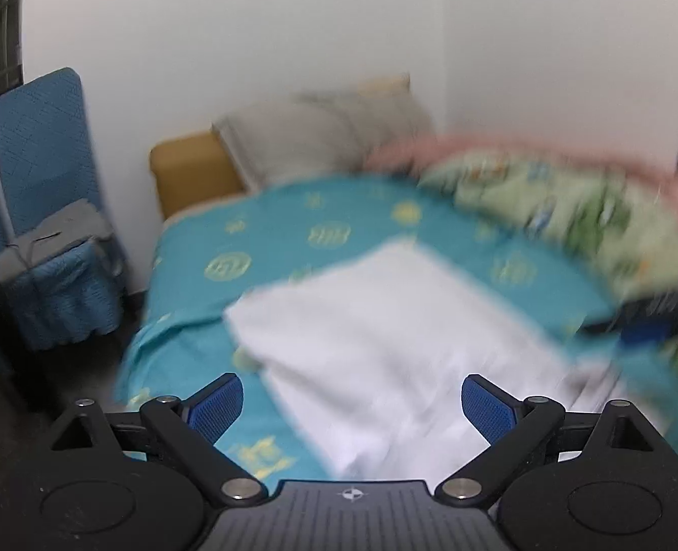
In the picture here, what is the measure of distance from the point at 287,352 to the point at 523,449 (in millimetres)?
327

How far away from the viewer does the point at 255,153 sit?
0.986m

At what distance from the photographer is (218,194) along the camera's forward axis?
40.48 inches

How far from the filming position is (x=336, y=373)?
370 millimetres

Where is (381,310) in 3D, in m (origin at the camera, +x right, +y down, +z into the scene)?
(0.053, 0.043, 0.462)

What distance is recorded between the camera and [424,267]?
1.741ft

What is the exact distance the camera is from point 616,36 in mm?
606

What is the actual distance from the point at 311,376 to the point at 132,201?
3.405ft

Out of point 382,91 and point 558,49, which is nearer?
point 558,49

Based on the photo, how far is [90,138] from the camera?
94.9 centimetres

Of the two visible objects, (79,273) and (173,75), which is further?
(173,75)

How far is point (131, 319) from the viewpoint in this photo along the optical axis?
45.42 inches

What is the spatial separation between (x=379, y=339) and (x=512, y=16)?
1140 millimetres

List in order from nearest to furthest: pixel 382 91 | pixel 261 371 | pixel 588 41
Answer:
1. pixel 261 371
2. pixel 588 41
3. pixel 382 91

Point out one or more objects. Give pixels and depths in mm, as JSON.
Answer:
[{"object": "white garment", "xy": [385, 341], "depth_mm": 415}, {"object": "teal bed sheet", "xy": [274, 240], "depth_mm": 738}]

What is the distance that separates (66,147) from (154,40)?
428mm

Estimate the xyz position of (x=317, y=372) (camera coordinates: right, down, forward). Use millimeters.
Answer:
(-22, 97, 369)

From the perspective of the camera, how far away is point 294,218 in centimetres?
81.8
